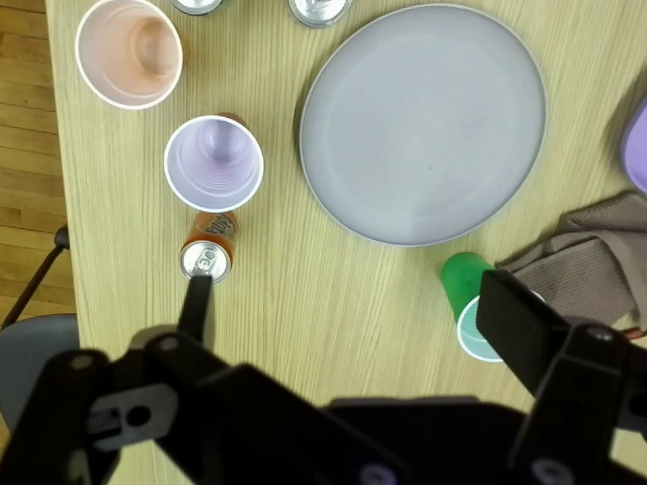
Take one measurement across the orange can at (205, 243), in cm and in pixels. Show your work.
True size ~ 5.2 cm
Edges: (185, 240), (234, 249)
Apparent size = sqrt((234 - 185)**2 + (249 - 240)**2) = 50 px
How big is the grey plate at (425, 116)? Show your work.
True size ~ 26.1 cm
Edges: (348, 39), (497, 211)
Apparent size = sqrt((497 - 348)**2 + (211 - 39)**2) = 228 px
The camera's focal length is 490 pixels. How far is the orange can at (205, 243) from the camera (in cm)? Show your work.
Distance = focal length * true size / apparent size = 490 * 5.2 / 50 = 51.0 cm
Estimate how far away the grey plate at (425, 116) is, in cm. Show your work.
Distance = focal length * true size / apparent size = 490 * 26.1 / 228 = 56.1 cm
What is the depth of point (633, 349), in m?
0.119
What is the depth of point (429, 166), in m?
0.562
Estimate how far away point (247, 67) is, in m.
0.535
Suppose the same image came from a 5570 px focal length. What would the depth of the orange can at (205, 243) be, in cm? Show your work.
Distance = focal length * true size / apparent size = 5570 * 5.2 / 50 = 579.3 cm
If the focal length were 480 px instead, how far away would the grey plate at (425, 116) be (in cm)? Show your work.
Distance = focal length * true size / apparent size = 480 * 26.1 / 228 = 54.9 cm
